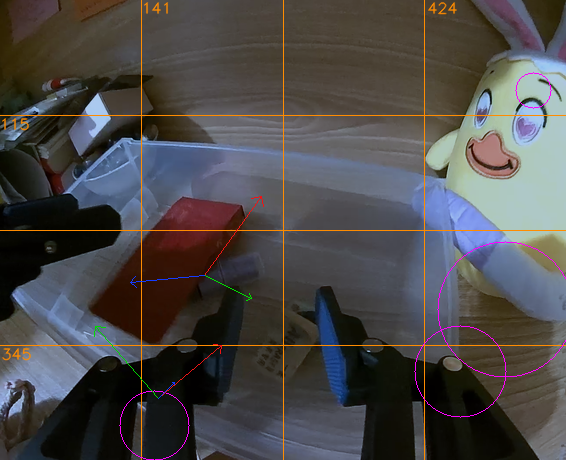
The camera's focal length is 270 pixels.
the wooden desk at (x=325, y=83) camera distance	21.5 centimetres.
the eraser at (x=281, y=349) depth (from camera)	13.4 centimetres.
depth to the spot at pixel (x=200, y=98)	24.7 centimetres.
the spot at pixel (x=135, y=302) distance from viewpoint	13.7 centimetres.
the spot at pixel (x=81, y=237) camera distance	9.0 centimetres.
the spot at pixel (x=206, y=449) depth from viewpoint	11.4 centimetres.
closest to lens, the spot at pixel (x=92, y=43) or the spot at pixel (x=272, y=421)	The spot at pixel (x=272, y=421).
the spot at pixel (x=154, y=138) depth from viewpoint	25.0 centimetres.
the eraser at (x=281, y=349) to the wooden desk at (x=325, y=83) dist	21.4 centimetres.
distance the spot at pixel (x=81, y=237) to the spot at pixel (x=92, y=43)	28.4 centimetres.
